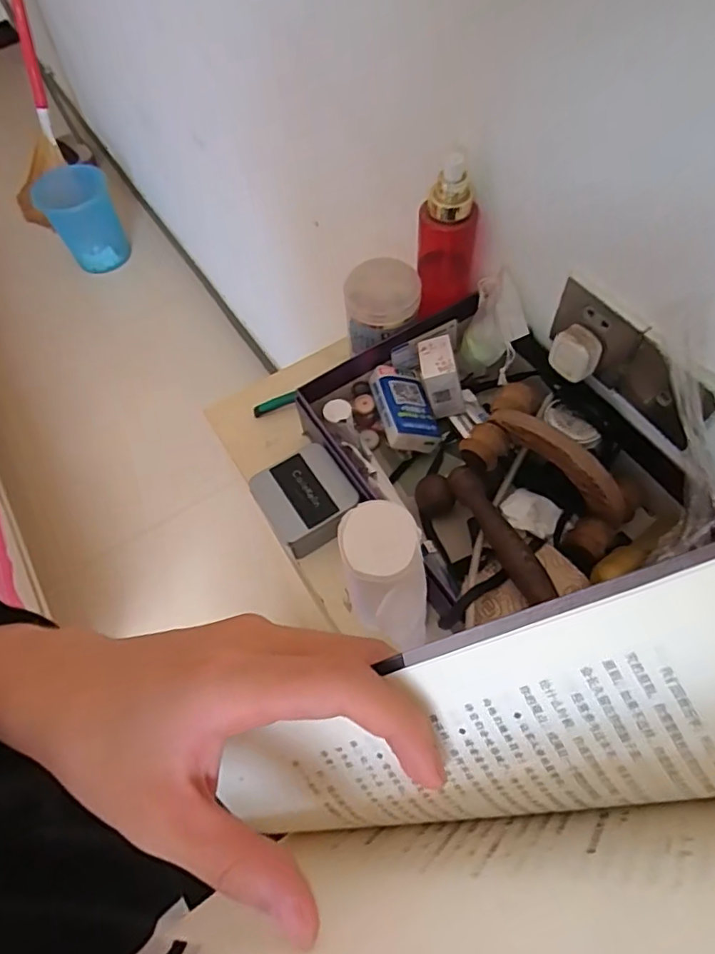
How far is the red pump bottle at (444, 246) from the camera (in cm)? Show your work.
Endpoints: (451, 155), (442, 310)
True size: about 16.0 cm
Size in the image = sqrt((451 - 442)^2 + (310 - 155)^2) = 155 px
Focal length: about 560 px
Depth = focal length * true size / size in the image = 560 * 16.0 / 155 = 57.8 cm
